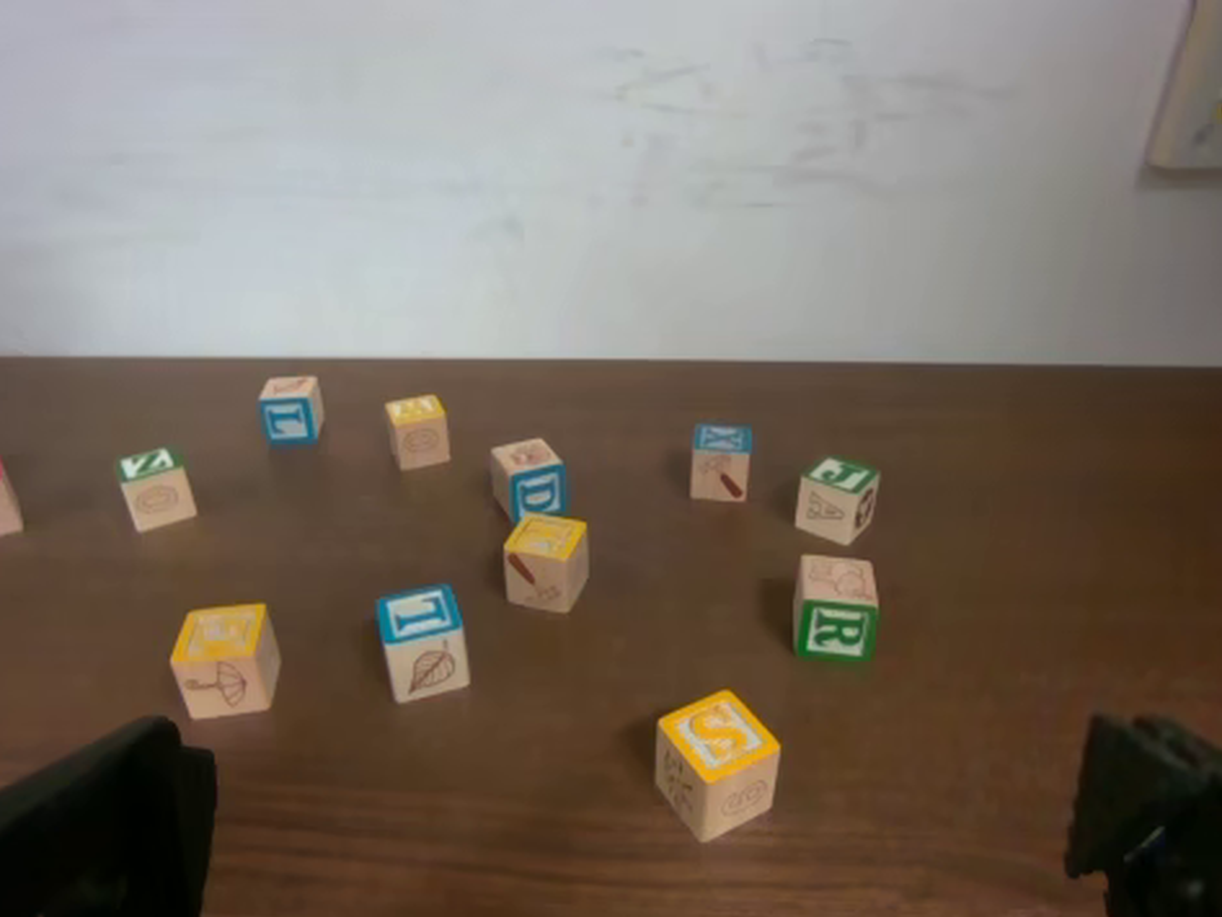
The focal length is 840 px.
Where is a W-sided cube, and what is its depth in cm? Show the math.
Position in the image: (840, 481)
Endpoints: (826, 539), (846, 461)
Apparent size = sqrt((846 - 826)**2 + (539 - 461)**2) = 81 px
Actual size ~ 4.0 cm
Depth = focal length * actual size / apparent size = 840 * 4.0 / 81 = 41.5 cm
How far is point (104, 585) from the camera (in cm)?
39.5
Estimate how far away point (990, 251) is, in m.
0.568
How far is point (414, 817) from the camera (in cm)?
28.1
